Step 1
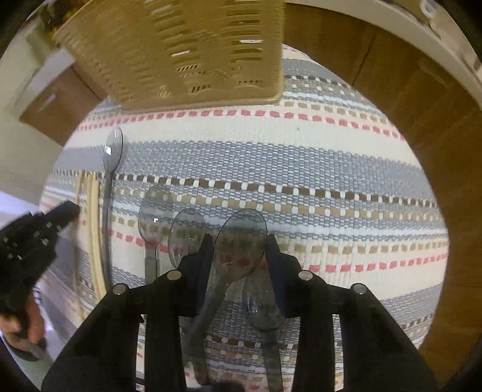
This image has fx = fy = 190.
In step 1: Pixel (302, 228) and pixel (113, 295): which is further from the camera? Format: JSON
{"value": "pixel (302, 228)"}
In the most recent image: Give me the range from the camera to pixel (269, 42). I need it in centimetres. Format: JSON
{"value_cm": 9.4}
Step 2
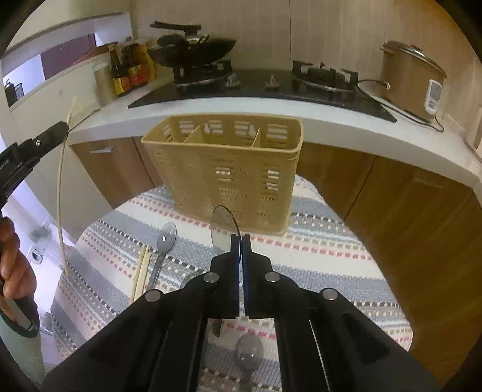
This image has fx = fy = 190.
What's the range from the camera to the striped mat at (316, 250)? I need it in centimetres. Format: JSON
{"value_cm": 23.6}
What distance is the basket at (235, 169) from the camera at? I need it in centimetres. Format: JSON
{"value_cm": 18.5}
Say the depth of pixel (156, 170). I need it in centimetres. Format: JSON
{"value_cm": 51.3}
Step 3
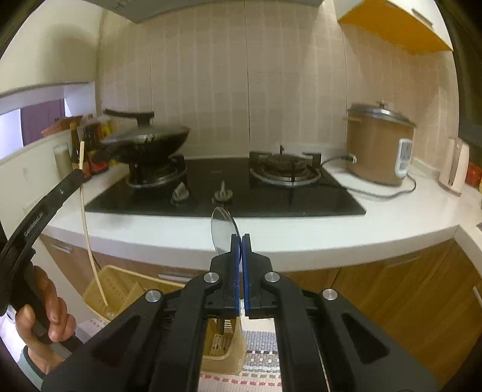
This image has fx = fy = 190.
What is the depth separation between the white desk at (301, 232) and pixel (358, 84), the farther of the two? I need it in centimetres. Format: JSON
{"value_cm": 30.7}
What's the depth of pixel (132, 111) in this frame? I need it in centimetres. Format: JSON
{"value_cm": 73.5}
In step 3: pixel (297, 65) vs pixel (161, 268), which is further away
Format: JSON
{"value": "pixel (297, 65)"}
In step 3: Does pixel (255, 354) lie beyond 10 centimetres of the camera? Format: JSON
{"value": true}
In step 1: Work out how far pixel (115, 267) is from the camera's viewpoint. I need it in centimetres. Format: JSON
{"value_cm": 13.8}
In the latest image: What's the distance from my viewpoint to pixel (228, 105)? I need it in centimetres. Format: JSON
{"value_cm": 71.9}
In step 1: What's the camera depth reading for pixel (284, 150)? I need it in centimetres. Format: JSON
{"value_cm": 14.5}
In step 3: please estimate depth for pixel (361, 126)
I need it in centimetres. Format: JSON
{"value_cm": 46.4}
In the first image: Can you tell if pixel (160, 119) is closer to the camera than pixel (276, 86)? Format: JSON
{"value": false}
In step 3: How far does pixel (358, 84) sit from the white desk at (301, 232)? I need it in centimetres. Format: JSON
{"value_cm": 79.1}
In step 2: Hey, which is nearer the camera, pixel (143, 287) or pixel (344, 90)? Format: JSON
{"value": "pixel (143, 287)"}
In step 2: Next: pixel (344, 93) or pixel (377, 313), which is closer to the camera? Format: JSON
{"value": "pixel (377, 313)"}
